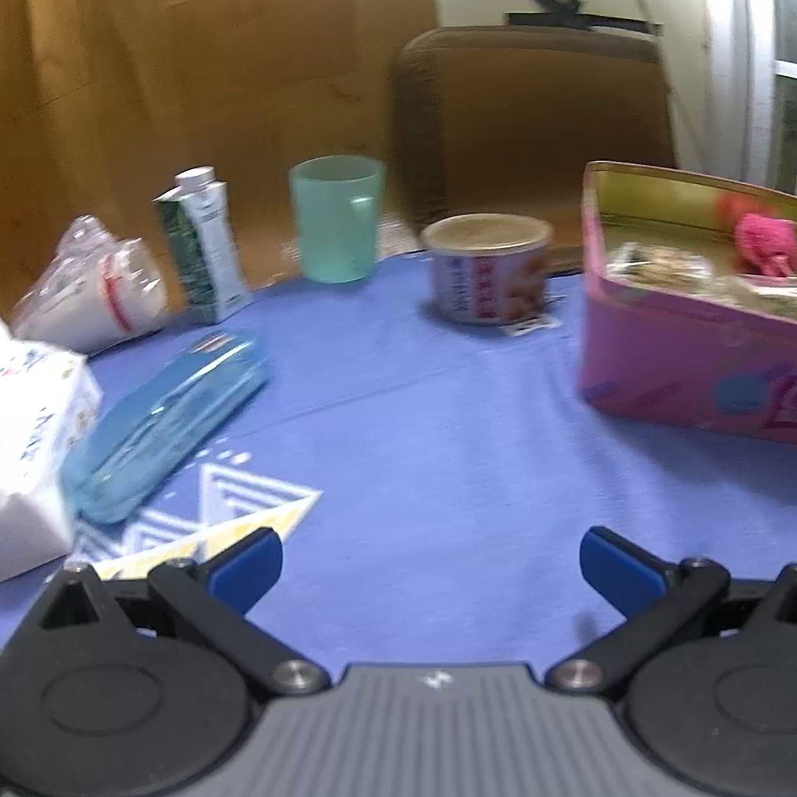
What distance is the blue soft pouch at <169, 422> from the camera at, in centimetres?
22.2 centimetres.
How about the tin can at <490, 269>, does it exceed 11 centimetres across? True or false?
False.
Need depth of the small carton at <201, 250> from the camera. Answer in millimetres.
341 millimetres.
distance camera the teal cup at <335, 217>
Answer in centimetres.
36.1 centimetres.
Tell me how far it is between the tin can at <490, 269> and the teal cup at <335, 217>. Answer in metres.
0.156 metres.
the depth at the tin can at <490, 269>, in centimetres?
28.6 centimetres.
